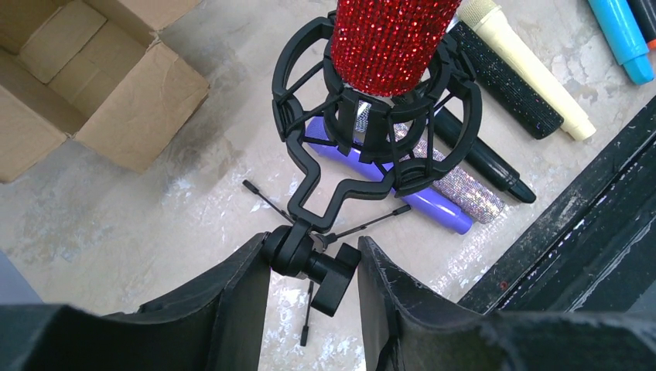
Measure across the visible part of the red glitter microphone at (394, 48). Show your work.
Physical size ≈ 3.8 cm
Edges: (332, 48), (435, 48)
Size in the image = 435 - 332 = 103 px
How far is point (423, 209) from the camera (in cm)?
41.1
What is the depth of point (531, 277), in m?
0.422
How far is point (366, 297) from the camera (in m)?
0.080
